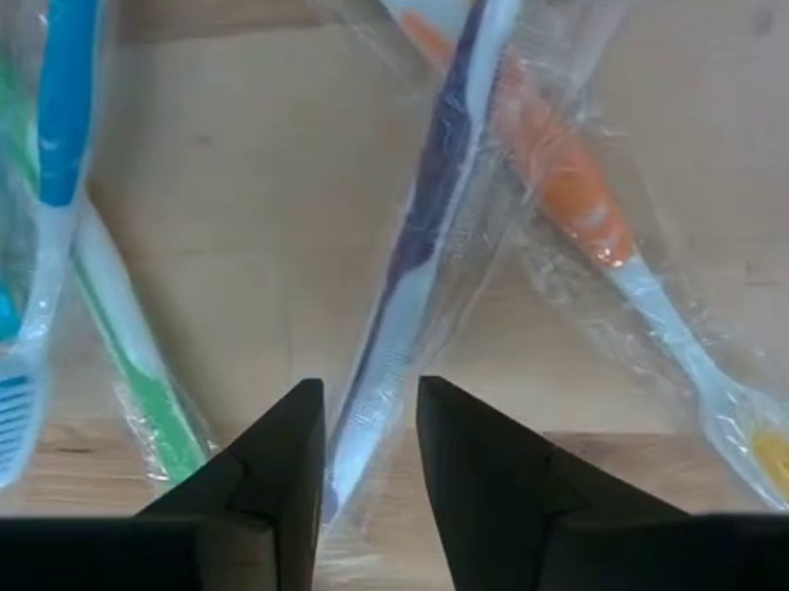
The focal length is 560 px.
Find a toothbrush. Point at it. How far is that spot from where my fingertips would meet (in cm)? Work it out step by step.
Where the fingertips would meet: pixel (376, 398), depth ≈ 11.0 cm
Toothbrush: pixel (462, 118), depth ≈ 10.7 cm
Ahead = object depth − fingertip depth = 10.7 − 11.0 = -0.3 cm
Right of the fingertips ≈ 1.6 cm
Down from the fingertips ≈ -5.4 cm
Total distance = √(ahead² + right² + down²) = √((-0.3)² + 1.6² + (-5.4)²) = 5.6 cm
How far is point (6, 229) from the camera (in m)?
0.125
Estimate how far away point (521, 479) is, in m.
0.066
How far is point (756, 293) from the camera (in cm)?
10.9
